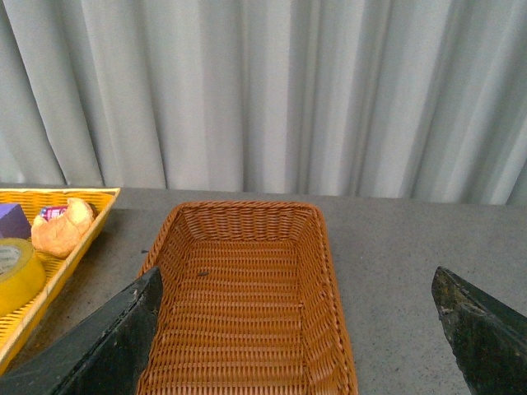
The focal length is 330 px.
[request] Laying a cloth over one half of the frame, right or left, which half leaves the part of the yellow basket at pixel column 13, row 339 uncovered?
[reply] Right.
[request] Should a planner that only sees the left half of the picture be able to grasp the yellow basket at pixel column 13, row 339?
[reply] Yes.
